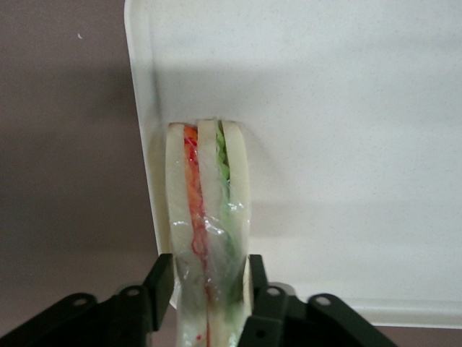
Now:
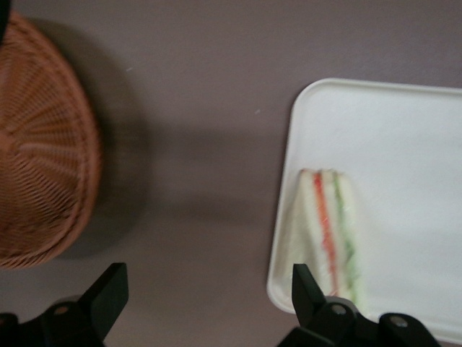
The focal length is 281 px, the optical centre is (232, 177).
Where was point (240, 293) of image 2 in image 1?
hidden
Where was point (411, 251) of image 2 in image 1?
[345, 222]
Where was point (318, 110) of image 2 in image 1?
[172, 19]
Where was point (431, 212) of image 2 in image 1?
[368, 166]
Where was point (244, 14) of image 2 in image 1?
out of view
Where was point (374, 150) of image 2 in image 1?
[273, 80]
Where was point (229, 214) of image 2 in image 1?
[89, 202]
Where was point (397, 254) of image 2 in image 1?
[328, 228]
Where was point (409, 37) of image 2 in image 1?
out of view
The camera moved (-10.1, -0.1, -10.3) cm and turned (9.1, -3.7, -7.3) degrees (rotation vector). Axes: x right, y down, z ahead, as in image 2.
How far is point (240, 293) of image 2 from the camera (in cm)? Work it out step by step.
In image 1: hidden, so can't triangulate
Depth by eye ≈ 35.2 cm
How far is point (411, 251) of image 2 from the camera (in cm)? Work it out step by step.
In image 1: (345, 222)
Lens distortion: small
Corrected for the turn = (345, 222) rotated by (-9.1, 3.7, 7.3) degrees = (362, 288)
Shift in x = 362 - 411 = -49 px
Pixels from centre = 362 - 232 = 130 px
Depth = (focal length * move right - pixels from centre * move ahead) / shift = (281 * (-10.1) - 130 * (-10.3)) / (-49) = (-2838.1 - (-1339)) / (-49) = -1499.1 / (-49) = 30.6 cm
